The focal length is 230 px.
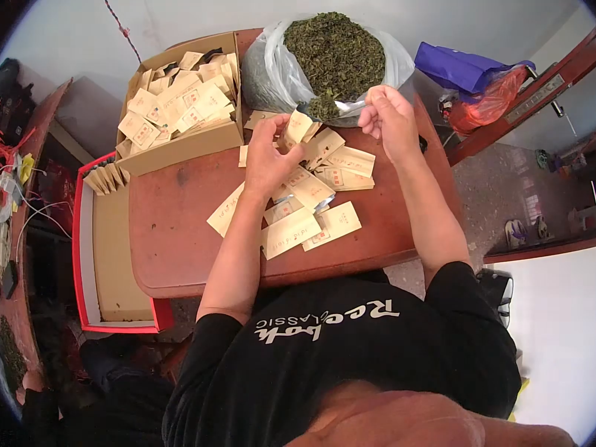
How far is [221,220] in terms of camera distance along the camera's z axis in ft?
1.301

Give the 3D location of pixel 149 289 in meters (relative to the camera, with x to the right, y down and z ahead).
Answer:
(-0.318, 0.139, 0.399)

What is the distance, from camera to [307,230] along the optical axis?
39.0 cm

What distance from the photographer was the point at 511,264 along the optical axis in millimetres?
1051

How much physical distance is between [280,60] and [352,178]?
0.879ft

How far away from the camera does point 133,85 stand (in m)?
0.366

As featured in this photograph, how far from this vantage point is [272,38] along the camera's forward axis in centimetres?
34.8

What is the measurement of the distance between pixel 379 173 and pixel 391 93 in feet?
0.617

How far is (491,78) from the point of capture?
0.367 metres

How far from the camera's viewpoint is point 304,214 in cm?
38.6

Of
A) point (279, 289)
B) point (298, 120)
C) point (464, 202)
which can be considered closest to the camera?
point (298, 120)

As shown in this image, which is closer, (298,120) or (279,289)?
(298,120)

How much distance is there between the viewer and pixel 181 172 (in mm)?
422

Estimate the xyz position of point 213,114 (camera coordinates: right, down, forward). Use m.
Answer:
(-0.154, -0.195, 0.359)

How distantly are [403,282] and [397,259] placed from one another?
2.866 ft

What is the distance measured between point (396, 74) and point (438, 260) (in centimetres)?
35.4

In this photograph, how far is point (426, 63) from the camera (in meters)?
0.470

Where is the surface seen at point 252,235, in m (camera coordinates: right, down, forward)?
(-0.072, 0.018, 0.358)

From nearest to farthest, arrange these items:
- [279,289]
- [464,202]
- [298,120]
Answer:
[298,120] → [279,289] → [464,202]

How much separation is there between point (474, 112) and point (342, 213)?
0.485 metres

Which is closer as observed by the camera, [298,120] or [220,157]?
[298,120]

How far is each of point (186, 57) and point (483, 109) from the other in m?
0.793

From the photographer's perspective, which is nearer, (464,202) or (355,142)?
(355,142)
